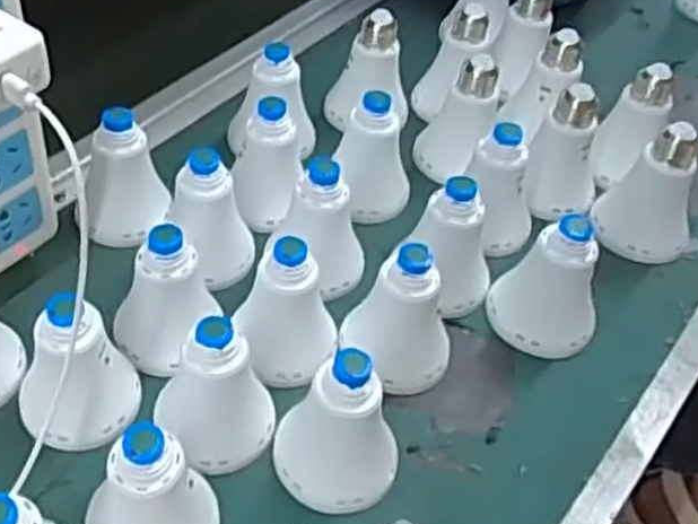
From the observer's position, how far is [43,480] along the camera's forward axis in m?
0.442

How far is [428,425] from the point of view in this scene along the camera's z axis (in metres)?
0.492

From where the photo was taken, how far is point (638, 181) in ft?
1.939

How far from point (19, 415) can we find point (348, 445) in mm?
184

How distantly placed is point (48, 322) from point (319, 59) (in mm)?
402

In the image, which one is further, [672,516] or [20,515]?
[672,516]

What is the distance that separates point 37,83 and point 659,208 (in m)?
0.412

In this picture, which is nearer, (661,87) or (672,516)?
(661,87)

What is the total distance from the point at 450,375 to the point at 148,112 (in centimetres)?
30.6

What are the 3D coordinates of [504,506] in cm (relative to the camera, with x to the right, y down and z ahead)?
(7.9, 12.6, 46.4)

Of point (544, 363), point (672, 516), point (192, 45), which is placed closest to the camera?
point (544, 363)

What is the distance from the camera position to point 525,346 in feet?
1.757

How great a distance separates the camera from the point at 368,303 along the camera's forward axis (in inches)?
19.78

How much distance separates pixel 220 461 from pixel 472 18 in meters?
0.387

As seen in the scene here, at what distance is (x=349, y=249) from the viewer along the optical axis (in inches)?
21.42

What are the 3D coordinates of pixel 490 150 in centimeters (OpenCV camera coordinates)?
(9.1, -7.3, 56.2)

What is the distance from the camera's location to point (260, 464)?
46.3 centimetres

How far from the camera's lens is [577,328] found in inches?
21.07

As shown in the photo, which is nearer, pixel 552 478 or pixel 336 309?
pixel 552 478

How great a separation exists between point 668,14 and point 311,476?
0.630m

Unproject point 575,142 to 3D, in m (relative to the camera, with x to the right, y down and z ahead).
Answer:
(0.155, -0.083, 0.603)

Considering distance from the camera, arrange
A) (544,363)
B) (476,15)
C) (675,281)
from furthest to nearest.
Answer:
(476,15) → (675,281) → (544,363)

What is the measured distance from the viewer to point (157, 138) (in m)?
0.633
